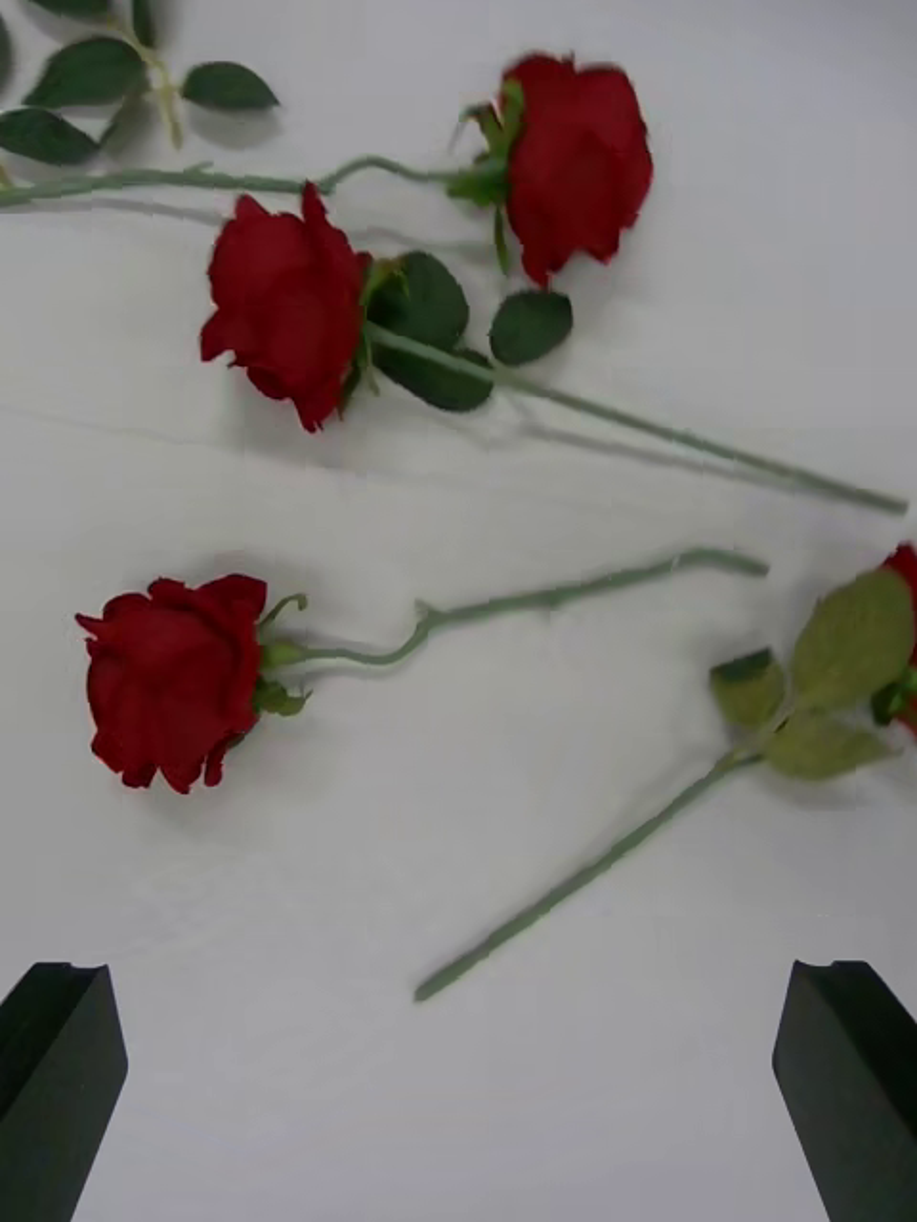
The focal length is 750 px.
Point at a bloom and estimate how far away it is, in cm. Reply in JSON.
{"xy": [287, 302], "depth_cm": 29.0}
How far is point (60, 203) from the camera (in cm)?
35.0
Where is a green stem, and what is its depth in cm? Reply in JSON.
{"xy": [734, 760], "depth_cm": 34.3}
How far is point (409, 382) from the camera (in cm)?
34.8
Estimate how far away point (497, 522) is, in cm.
34.9
